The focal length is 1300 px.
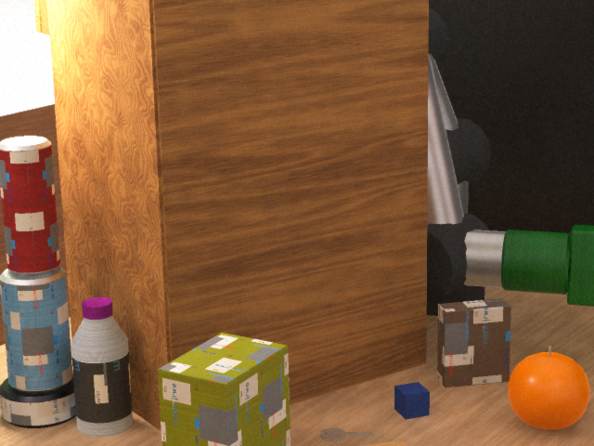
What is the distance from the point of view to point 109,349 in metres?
1.287

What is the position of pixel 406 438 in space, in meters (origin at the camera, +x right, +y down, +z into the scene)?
(0.108, 0.213, 1.292)

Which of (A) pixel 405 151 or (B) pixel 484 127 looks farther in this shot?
(B) pixel 484 127

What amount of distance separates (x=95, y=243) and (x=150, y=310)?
0.125 m

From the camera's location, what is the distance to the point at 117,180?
51.22 inches

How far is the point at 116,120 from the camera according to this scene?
1.279m

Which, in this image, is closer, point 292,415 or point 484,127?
point 292,415

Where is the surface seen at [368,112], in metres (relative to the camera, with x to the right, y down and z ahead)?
(0.075, -0.114, 1.351)

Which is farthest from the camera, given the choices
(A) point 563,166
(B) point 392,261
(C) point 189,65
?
(A) point 563,166

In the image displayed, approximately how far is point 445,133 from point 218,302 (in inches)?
16.36

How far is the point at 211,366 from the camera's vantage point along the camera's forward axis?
1.087m

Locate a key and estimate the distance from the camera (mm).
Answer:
[341, 434], 1295 mm

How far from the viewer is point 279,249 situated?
1.323m

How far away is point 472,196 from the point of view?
1.956 metres

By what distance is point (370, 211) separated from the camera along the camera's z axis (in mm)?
1381

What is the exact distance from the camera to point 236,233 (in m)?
1.288

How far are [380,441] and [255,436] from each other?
22.1cm

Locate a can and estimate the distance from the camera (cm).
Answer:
(29,205), 128.4 cm

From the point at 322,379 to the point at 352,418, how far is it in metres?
0.071
